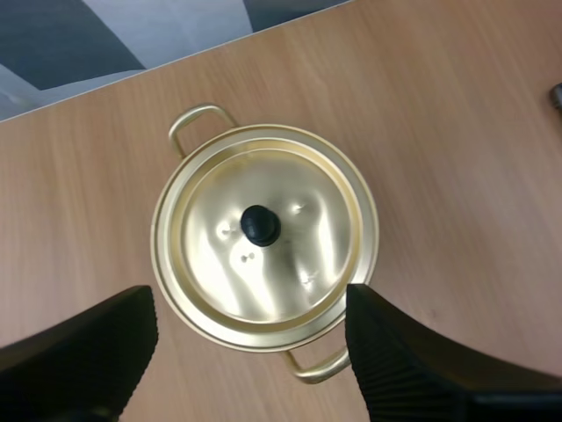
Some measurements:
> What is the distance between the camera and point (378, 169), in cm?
Roughly 32.0 cm from the viewpoint.
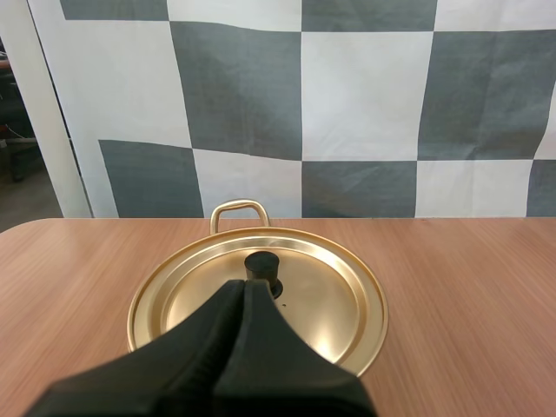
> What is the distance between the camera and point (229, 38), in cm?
Roughly 40.3 cm from the viewpoint.
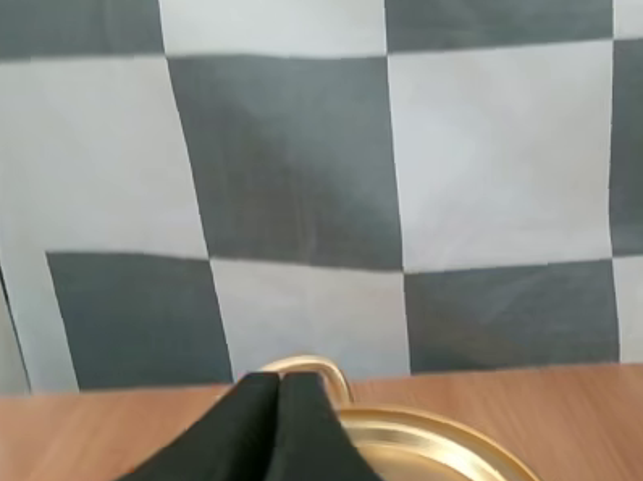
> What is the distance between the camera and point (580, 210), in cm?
Roughly 45.1 cm from the viewpoint.
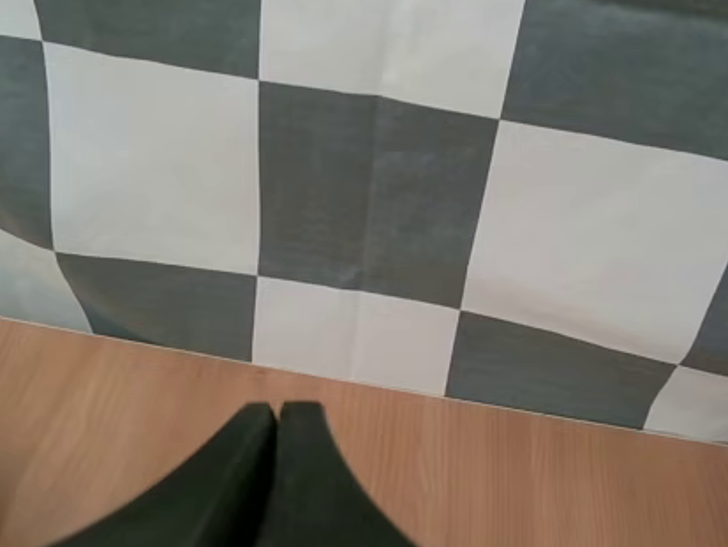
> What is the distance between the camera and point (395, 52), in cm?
Roughly 41.0 cm from the viewpoint.
